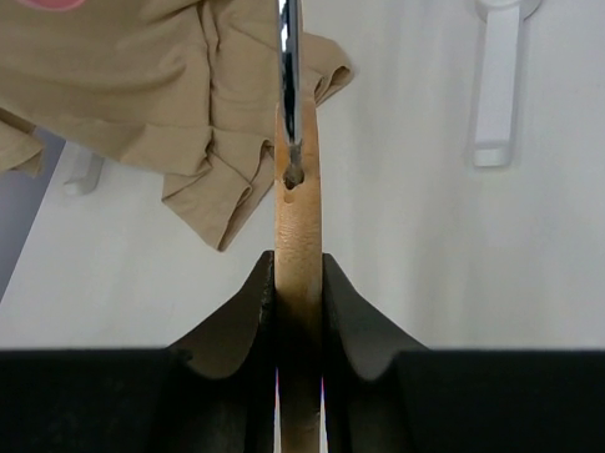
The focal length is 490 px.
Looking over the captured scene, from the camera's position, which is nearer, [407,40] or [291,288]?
[291,288]

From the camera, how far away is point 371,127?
48.5 centimetres

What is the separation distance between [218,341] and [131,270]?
1.680 feet

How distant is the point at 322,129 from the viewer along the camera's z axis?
510mm

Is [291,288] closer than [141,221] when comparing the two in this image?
Yes

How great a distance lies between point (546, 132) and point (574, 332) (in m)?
0.17

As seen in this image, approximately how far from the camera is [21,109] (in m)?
0.48

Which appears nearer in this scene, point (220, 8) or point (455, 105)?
point (455, 105)

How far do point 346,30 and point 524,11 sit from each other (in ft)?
0.62

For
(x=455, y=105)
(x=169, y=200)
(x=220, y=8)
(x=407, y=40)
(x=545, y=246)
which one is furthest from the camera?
(x=220, y=8)

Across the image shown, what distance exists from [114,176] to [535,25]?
0.51 metres

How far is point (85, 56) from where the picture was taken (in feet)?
1.69

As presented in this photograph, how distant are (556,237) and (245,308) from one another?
1.142 feet

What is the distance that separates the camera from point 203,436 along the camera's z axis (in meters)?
0.05

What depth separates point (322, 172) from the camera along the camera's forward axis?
49.3 cm

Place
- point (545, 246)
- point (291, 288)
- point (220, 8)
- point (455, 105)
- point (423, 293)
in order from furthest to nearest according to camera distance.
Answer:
point (220, 8), point (455, 105), point (423, 293), point (545, 246), point (291, 288)

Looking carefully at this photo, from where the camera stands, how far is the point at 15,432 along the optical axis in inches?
1.24

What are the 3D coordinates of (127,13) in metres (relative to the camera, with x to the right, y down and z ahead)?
(-0.196, -0.239, 0.533)

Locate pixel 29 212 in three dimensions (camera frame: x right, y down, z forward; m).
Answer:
(-0.393, -0.020, 0.699)

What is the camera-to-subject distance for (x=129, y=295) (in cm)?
55.2

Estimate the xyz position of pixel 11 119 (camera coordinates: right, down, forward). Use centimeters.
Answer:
(-29.7, -11.0, 49.1)

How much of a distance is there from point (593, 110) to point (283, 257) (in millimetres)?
390

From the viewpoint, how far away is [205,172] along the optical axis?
1.797 feet
